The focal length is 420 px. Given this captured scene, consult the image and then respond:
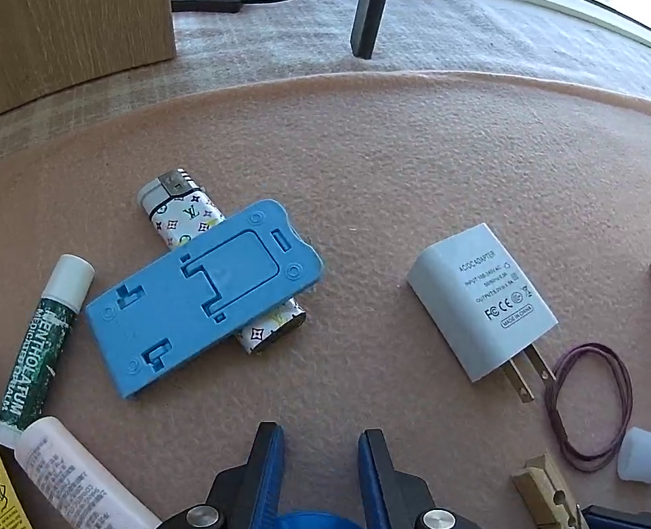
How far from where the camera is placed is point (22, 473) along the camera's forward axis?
0.101 metres

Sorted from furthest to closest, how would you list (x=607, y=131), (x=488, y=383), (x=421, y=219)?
(x=607, y=131) → (x=421, y=219) → (x=488, y=383)

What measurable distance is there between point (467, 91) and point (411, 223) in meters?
0.121

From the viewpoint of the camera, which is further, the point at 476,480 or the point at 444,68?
the point at 444,68

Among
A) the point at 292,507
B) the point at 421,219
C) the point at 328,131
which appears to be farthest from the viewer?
the point at 328,131

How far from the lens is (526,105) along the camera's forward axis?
0.239 meters

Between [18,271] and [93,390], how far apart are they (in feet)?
0.219

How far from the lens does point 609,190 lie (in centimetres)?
21.1

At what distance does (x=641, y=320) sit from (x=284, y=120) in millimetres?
204

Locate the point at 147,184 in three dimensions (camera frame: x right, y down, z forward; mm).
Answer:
(-71, -34, 155)

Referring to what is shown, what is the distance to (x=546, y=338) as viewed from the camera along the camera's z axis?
6.00 inches

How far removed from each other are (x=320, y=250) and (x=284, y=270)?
0.029 m

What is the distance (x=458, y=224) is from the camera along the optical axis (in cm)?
17.5

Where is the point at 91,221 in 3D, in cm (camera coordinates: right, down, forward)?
(-9.7, -2.1, 15.5)

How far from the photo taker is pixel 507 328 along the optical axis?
12.6cm

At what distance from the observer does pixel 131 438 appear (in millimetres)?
115

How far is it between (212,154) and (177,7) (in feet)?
0.584

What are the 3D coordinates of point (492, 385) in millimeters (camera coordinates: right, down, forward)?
(62, 43, 139)

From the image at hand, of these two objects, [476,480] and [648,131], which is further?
[648,131]

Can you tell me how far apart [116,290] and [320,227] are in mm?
80

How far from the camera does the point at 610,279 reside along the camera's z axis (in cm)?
17.5

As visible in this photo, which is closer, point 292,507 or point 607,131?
point 292,507

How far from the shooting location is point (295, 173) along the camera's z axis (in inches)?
6.99
